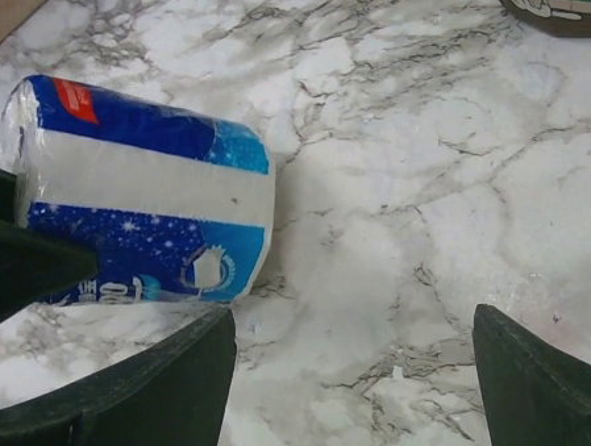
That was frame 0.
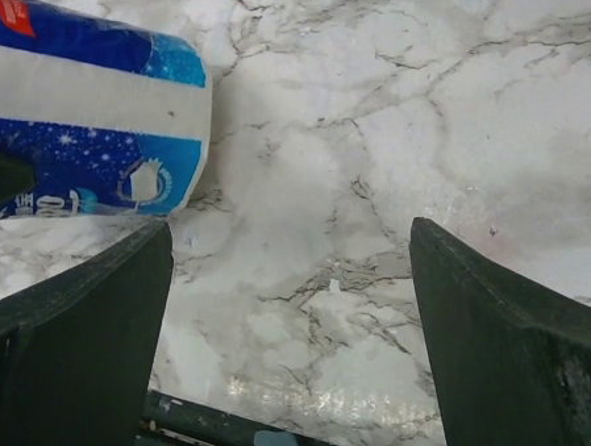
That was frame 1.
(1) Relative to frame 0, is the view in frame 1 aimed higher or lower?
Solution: lower
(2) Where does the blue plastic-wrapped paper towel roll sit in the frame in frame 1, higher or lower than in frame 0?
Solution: higher
